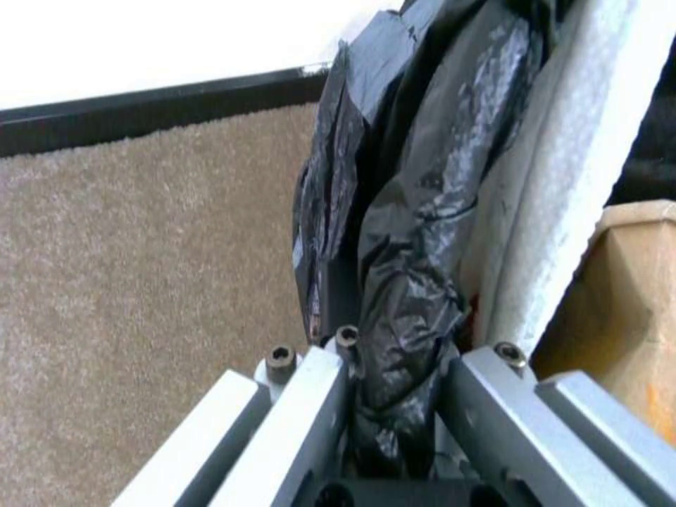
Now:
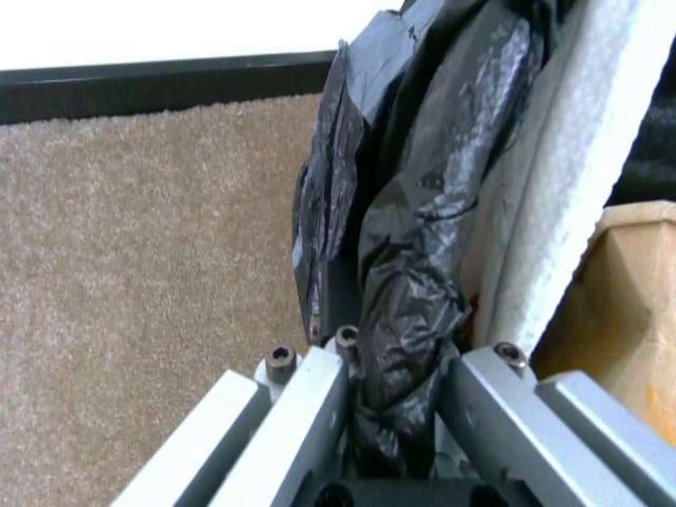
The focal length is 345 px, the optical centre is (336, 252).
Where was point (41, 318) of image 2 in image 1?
[16, 344]
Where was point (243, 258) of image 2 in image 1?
[207, 270]
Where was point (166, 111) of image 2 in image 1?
[127, 138]
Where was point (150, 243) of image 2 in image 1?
[118, 264]
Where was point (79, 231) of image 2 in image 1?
[48, 258]
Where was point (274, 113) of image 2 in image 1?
[230, 132]
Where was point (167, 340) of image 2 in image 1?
[138, 352]
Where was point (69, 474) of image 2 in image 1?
[51, 485]
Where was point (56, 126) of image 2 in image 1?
[20, 162]
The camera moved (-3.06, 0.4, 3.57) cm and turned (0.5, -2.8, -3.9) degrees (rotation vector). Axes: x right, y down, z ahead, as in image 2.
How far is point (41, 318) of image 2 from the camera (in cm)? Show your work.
In image 1: (16, 344)
Lens distortion: small, but non-square pixels can throw off triangulation
Estimated depth ≈ 31.3 cm
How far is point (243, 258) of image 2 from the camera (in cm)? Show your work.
In image 1: (207, 270)
Lens distortion: small
Corrected for the turn = (207, 270) rotated by (-0.5, 2.8, 3.9) degrees = (225, 265)
Parallax in x = 225 - 243 = -18 px
Pixels from centre = 225 - 336 = -111 px
Depth = (focal length × move right - pixels from centre × move ahead) / parallax = (345 × (-3.06) - (-111) × 3.57) / (-18) = (-1055.7 - (-396.27)) / (-18) = -659.43 / (-18) = 36.6 cm
